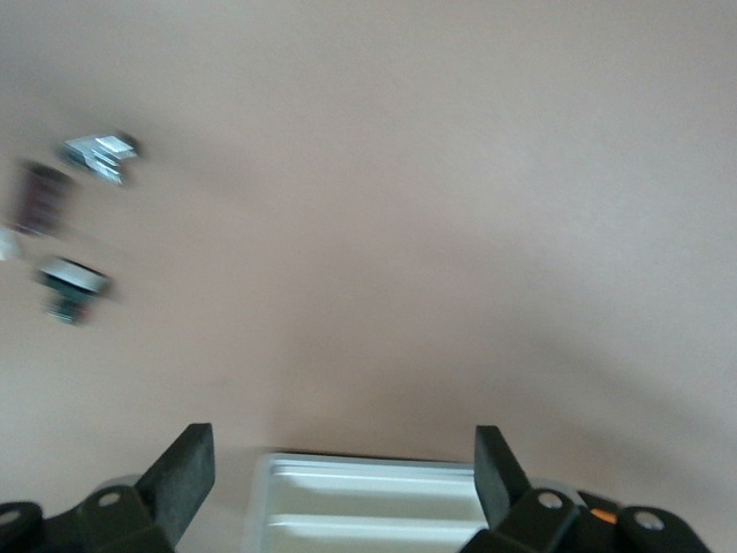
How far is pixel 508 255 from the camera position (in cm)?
46.6

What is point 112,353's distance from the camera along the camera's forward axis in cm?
47.9

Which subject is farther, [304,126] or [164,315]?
[164,315]

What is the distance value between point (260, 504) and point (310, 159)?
351 mm

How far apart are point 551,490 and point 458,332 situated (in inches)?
15.41

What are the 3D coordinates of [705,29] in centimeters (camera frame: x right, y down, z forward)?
(29.8, -22.6, 39.8)

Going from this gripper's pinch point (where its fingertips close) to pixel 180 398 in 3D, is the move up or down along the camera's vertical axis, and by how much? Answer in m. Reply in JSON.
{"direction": "down", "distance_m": 0.070}

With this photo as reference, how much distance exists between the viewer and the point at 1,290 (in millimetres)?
446

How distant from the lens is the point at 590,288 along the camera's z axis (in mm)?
486

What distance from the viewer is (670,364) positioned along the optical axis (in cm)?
53.0

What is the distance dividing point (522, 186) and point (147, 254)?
1.238ft

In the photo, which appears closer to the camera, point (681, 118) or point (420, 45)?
point (420, 45)

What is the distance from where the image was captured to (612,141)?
42.9 cm

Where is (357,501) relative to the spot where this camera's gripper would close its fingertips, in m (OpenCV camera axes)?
(-0.008, 0.208, 0.380)

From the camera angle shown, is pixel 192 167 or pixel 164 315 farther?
pixel 164 315

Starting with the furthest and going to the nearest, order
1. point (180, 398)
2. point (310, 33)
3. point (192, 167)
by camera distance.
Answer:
point (180, 398) → point (192, 167) → point (310, 33)

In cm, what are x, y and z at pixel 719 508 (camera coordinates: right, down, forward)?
(49.0, 32.1, 62.7)

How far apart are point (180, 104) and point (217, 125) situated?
35 mm

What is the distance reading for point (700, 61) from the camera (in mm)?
407

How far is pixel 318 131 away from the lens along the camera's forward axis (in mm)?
410

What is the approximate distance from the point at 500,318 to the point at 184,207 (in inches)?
13.65

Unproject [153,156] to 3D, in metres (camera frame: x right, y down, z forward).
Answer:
(-0.201, -0.116, 0.409)

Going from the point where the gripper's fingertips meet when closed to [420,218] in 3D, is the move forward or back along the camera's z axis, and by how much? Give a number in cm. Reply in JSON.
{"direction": "forward", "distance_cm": 28.1}

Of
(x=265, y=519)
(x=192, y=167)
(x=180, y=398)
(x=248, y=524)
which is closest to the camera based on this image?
(x=192, y=167)

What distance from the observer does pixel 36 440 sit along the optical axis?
51.4 cm

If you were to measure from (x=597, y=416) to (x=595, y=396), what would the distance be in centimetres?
3.1

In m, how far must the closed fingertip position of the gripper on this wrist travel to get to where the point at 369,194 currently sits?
0.307
